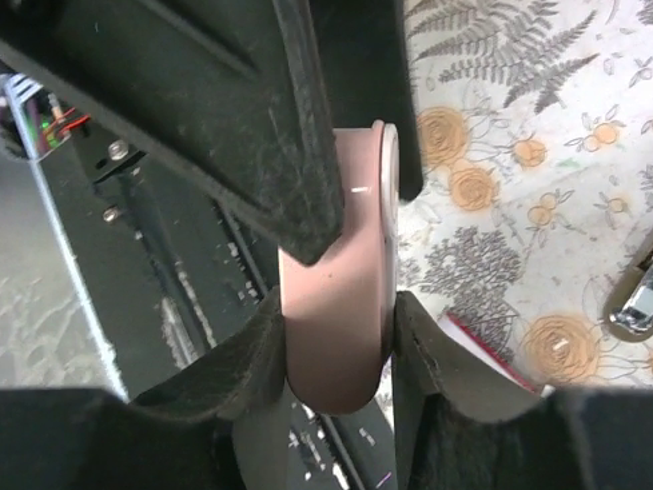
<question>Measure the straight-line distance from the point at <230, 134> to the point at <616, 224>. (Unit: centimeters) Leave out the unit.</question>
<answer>26.2</answer>
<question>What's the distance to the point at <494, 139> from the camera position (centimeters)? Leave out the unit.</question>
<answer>31.7</answer>
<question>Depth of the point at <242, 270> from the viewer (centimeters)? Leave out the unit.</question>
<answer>36.1</answer>
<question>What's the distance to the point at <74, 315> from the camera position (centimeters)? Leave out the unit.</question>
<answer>39.8</answer>
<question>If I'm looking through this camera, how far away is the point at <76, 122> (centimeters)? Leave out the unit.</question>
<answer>41.4</answer>
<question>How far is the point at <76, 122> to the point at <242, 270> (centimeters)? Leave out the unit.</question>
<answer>18.7</answer>
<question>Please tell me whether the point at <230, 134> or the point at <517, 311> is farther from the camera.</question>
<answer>point at <517, 311></answer>
